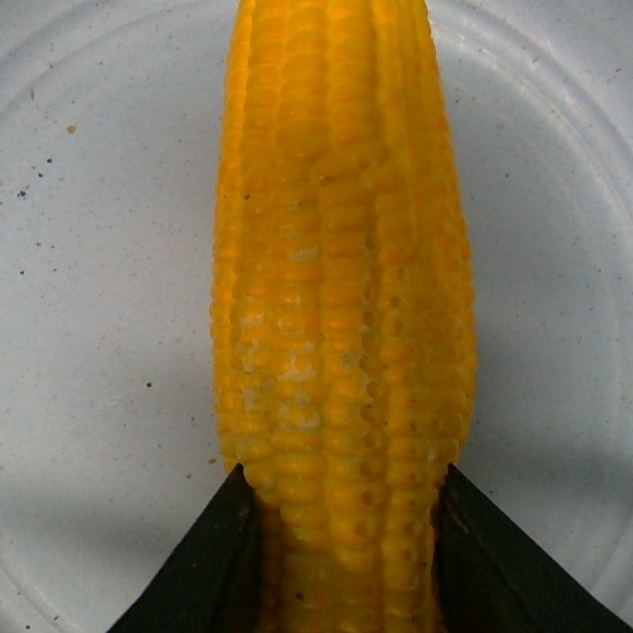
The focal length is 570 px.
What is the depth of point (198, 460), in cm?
12.6
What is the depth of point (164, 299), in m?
0.126
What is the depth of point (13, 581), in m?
0.123
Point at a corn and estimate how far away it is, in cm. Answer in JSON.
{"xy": [344, 336], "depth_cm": 7.9}
